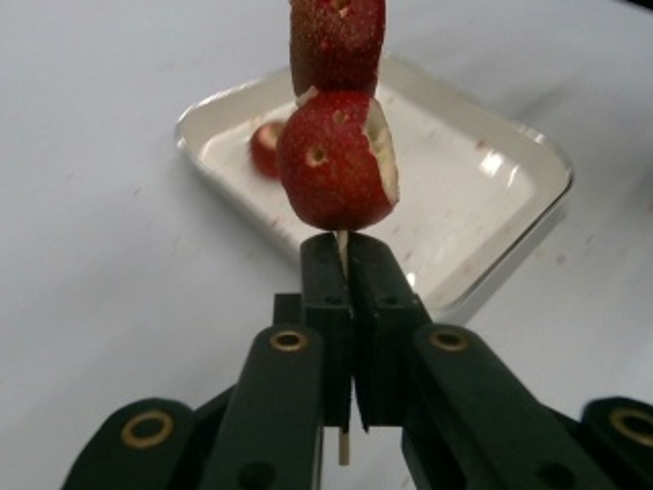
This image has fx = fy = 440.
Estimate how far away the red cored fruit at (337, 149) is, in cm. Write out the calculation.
Actual size ~ 2.5 cm
Opposite edges: (337, 92), (337, 229)
Apparent size = 229 - 92 = 137 px
Distance = focal length * actual size / apparent size = 440 * 2.5 / 137 = 8.0 cm
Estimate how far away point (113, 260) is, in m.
0.174
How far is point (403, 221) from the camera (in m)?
0.199
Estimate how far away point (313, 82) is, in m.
0.083
